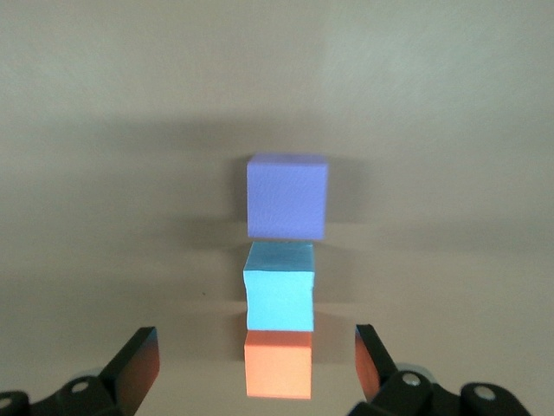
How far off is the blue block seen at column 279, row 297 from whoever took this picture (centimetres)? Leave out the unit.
28.1

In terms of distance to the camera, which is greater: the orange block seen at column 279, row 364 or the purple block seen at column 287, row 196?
orange block

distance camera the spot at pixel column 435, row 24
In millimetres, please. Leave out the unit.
257

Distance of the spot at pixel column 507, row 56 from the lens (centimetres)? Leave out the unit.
26.1

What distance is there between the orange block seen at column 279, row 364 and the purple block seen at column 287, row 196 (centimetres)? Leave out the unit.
16.1

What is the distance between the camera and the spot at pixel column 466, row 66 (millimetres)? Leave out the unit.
265

